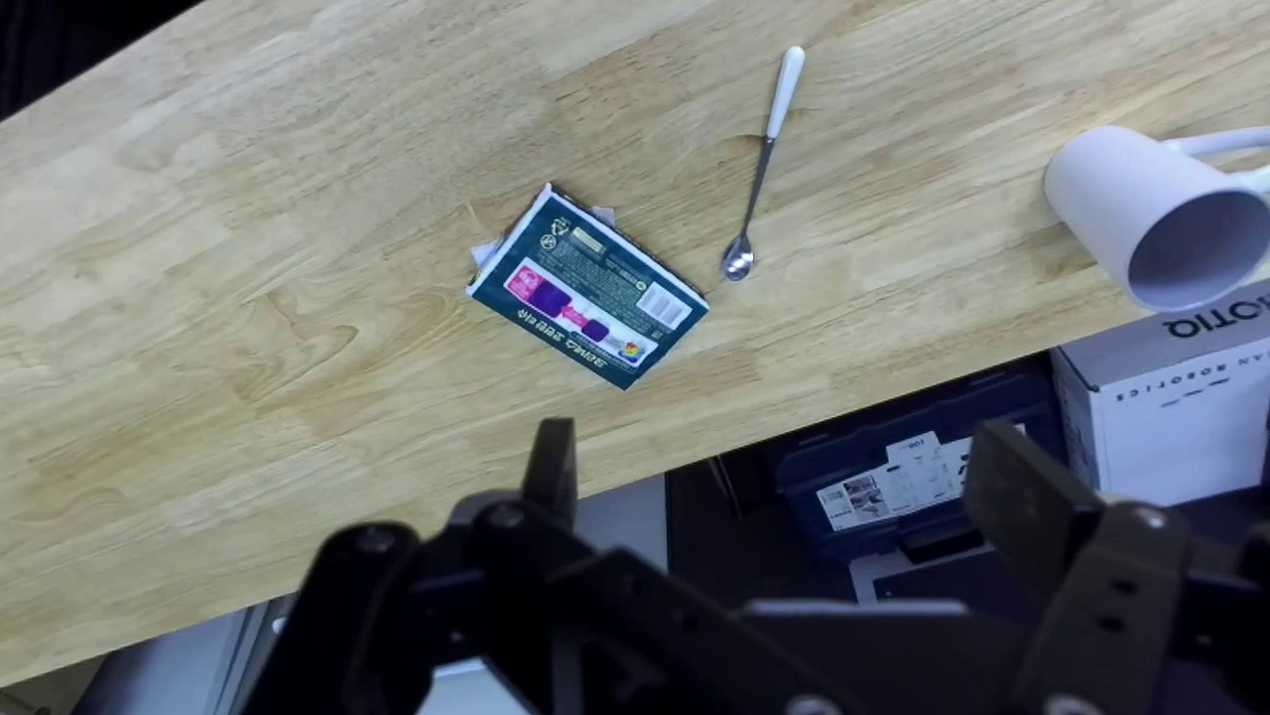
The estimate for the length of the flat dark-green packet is 159 millimeters.
